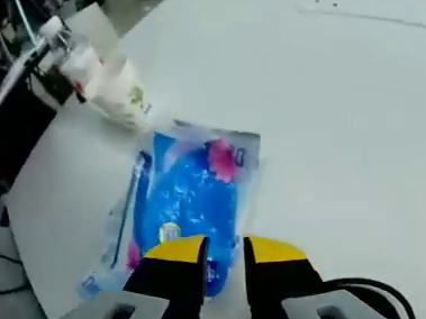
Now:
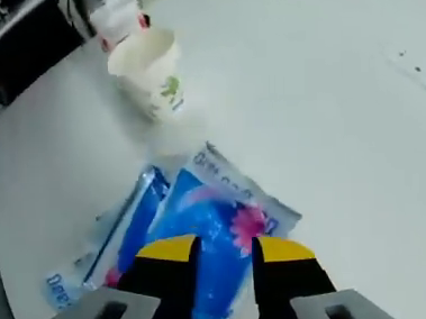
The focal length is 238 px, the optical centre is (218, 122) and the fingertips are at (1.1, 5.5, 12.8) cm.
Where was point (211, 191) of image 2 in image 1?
[184, 144]
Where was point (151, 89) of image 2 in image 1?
[120, 100]
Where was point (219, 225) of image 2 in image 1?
[202, 170]
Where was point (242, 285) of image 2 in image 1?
[237, 210]
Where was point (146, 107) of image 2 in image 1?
[122, 118]
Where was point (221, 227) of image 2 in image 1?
[204, 172]
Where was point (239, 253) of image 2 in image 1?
[224, 184]
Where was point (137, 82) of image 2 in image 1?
[109, 97]
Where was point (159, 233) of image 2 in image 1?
[155, 199]
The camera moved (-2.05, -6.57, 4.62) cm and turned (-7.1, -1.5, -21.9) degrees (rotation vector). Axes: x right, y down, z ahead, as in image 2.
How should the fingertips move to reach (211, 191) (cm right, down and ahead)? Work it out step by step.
In image 1: (184, 144)
Lens distortion: small
With the camera's turn undone = (184, 144) rotated by (7.1, 1.5, 21.9) degrees = (190, 102)
Shift in y = 102 − 191 = -89 px
Pixels from centre = 102 − 122 = -20 px
Depth = (focal length × move down − pixels from centre × move ahead) ÷ shift = (238 × (-6.57) − (-20) × 4.62) ÷ (-89) = (-1563.66 − (-92.4)) ÷ (-89) = -1471.26 ÷ (-89) = 16.5 cm
Right of the camera ≈ -0.5 cm
Down from the camera ≈ 5.0 cm
From the fingertips = (right, down, depth) − fingertips = (-0.5, 5.0, 16.5) − (1.1, 5.5, 12.8) = (-1.6, -0.5, 3.7) cm
Is that point where the fingertips would close? no
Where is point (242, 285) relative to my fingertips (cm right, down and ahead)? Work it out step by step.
In image 1: (237, 210)
Lens distortion: too large to triangulate
Estimated depth ≈ 14.0 cm
Right of the camera ≈ 1.7 cm
Down from the camera ≈ 11.7 cm
From the fingertips = (right, down, depth) − fingertips = (1.7, 11.7, 14.0) − (1.1, 5.5, 12.8) = (0.6, 6.2, 1.2) cm
Is that point where the fingertips would close? no
